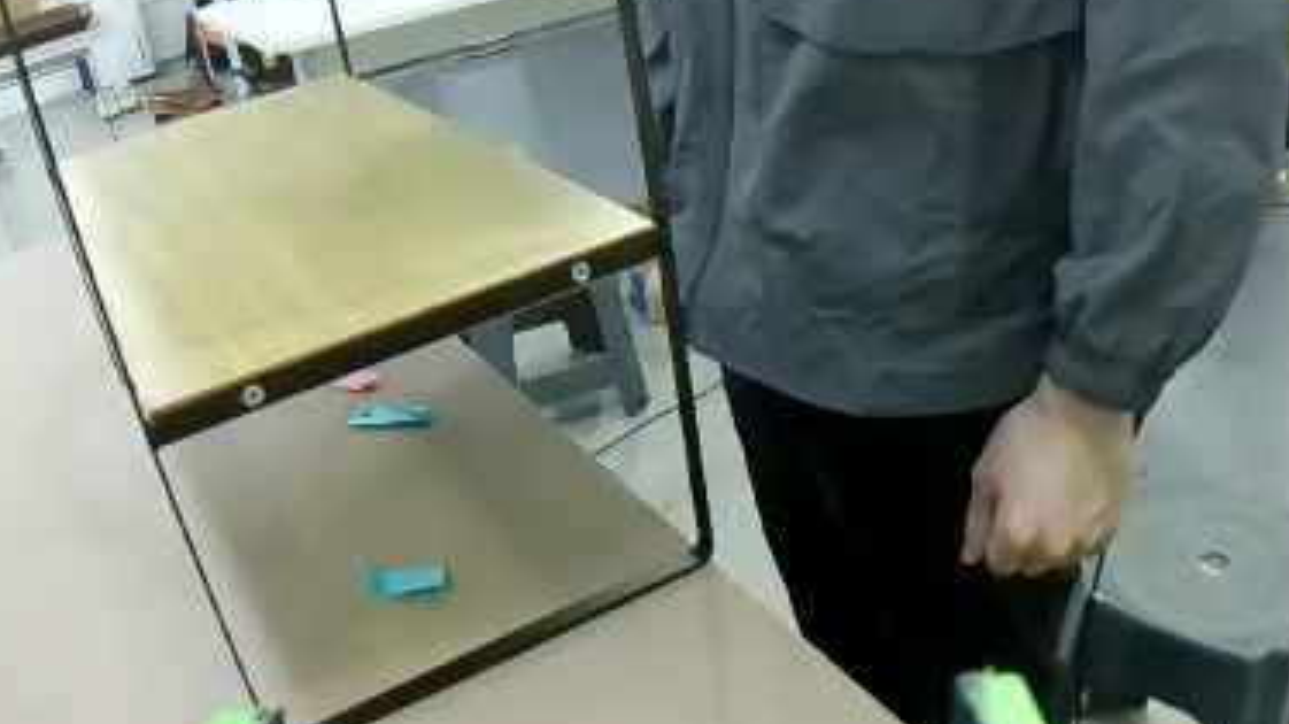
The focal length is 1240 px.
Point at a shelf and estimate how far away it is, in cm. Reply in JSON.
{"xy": [346, 215], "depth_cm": 53.3}
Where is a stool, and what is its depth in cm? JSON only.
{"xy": [1208, 611], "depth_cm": 103.1}
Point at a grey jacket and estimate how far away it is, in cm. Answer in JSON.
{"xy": [983, 25], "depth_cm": 53.8}
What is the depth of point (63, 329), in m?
0.912
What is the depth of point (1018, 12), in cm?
53.0
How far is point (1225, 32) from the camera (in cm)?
44.2
